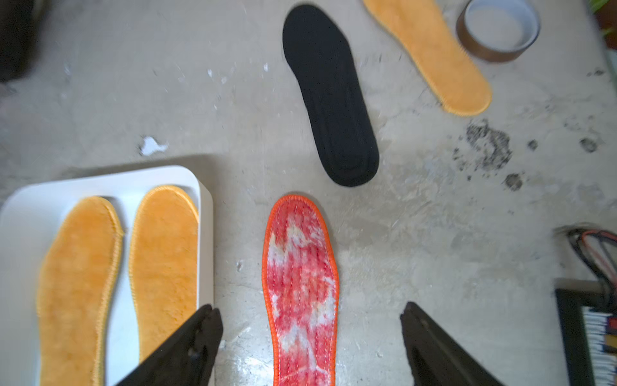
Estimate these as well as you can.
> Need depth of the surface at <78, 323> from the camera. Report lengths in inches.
~8 inches.
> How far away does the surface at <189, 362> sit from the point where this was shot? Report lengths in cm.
~8 centimeters.
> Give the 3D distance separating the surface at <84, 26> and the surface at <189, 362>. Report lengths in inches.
~17 inches.
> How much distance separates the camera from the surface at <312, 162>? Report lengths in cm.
~24 centimeters.
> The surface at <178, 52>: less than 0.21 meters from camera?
No.
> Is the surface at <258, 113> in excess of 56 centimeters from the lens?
No.
